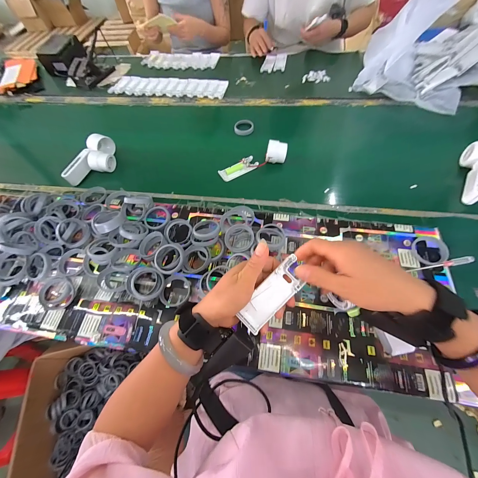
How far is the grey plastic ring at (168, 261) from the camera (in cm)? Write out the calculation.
Opposite edges: (153, 258), (184, 258)
Physical size ≈ 6.1 cm
Size in the image = 184 − 153 = 31 px
Focal length ≈ 220 px
Depth = focal length × physical size / size in the image = 220 × 6.1 / 31 = 43.3 cm
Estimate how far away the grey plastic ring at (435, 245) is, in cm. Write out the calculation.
Opposite edges: (411, 250), (449, 250)
Physical size ≈ 7.4 cm
Size in the image = 449 − 411 = 38 px
Depth = focal length × physical size / size in the image = 220 × 7.4 / 38 = 42.8 cm
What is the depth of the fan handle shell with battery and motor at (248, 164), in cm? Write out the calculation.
Opposite edges: (217, 171), (287, 148)
Physical size ≈ 19.8 cm
Size in the image = √((287 − 217)² + (171 − 148)²) = 74 px
Depth = focal length × physical size / size in the image = 220 × 19.8 / 74 = 58.9 cm
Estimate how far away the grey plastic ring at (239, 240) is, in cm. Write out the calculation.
Opposite edges: (224, 238), (254, 238)
Physical size ≈ 6.2 cm
Size in the image = 254 − 224 = 30 px
Depth = focal length × physical size / size in the image = 220 × 6.2 / 30 = 45.5 cm
